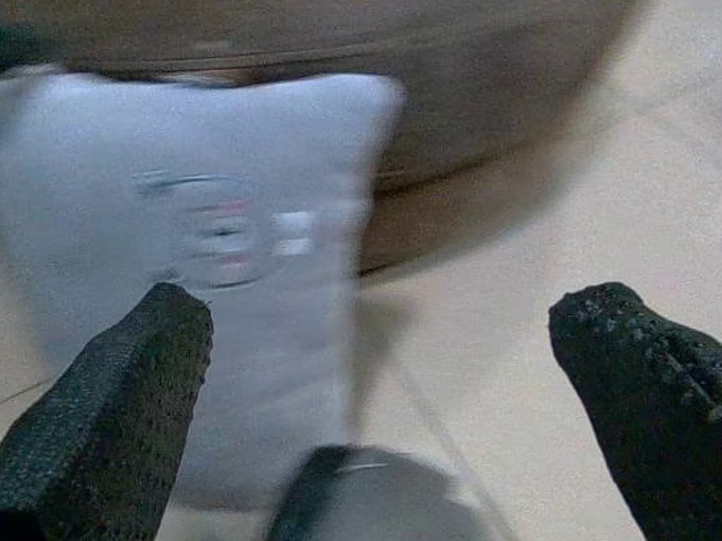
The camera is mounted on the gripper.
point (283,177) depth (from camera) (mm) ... 302
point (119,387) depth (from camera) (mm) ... 66
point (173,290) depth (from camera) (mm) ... 98
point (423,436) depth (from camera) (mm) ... 565
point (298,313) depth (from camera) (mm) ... 346
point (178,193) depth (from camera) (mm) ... 289
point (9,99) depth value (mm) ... 277
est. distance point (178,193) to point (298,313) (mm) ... 109
